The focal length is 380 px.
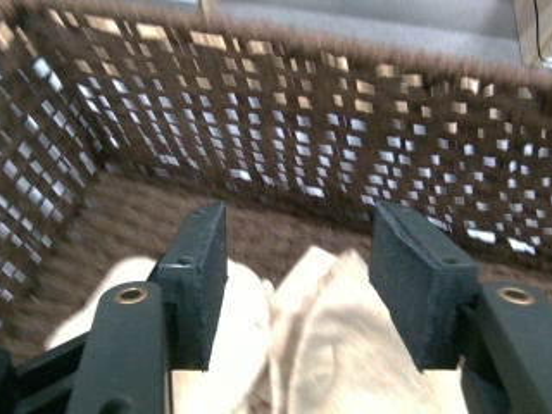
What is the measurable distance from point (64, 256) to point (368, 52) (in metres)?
0.199

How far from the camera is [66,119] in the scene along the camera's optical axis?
20.7cm

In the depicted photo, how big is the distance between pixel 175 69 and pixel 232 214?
9.4cm

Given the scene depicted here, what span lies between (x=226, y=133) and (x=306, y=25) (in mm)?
1322

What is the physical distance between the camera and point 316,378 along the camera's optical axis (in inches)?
6.02

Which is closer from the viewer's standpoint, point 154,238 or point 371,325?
point 371,325

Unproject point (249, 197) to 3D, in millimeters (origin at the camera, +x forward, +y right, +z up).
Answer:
(244, -17, 6)

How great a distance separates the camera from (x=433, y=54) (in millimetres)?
143

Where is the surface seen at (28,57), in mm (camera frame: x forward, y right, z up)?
(174, -117, 71)

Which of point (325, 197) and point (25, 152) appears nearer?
point (25, 152)

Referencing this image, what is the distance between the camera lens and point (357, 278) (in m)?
0.160

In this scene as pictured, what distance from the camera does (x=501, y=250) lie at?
22.2 cm

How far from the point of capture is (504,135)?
0.160 meters

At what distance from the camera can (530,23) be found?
4.235 feet

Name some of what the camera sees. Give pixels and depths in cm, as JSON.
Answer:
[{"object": "cloth", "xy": [316, 344], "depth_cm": 15.5}]

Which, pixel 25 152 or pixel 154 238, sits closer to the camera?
pixel 25 152

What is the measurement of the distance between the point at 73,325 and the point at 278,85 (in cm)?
14.5

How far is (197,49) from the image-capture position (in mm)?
164
